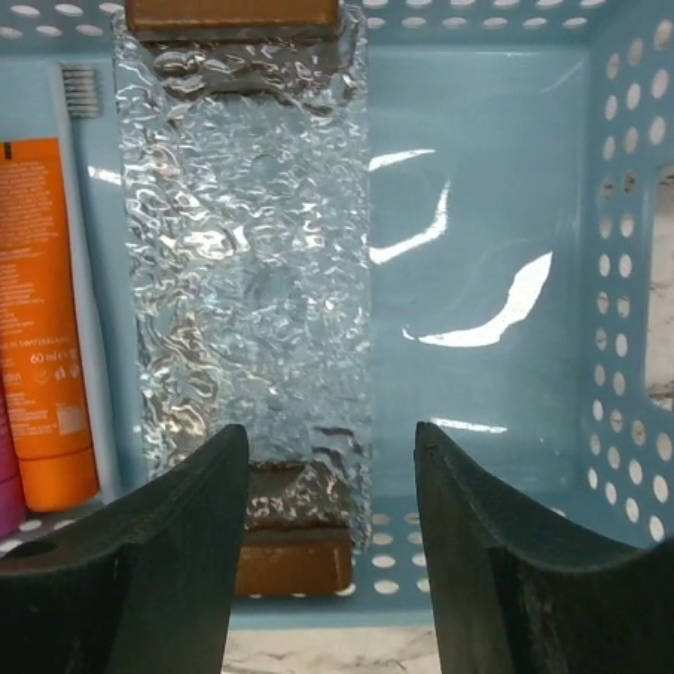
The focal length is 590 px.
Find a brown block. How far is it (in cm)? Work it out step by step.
Location: (308, 561)
Edge pixels: (294, 530), (294, 592)
Size in pixels = 592 - 530 = 62 px
Real size ~ 2.0 cm
Depth = focal length * real size / size in pixels = 590 * 2.0 / 62 = 19.0 cm
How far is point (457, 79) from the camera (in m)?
0.23
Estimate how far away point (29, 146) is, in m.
0.23
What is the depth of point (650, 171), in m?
0.20
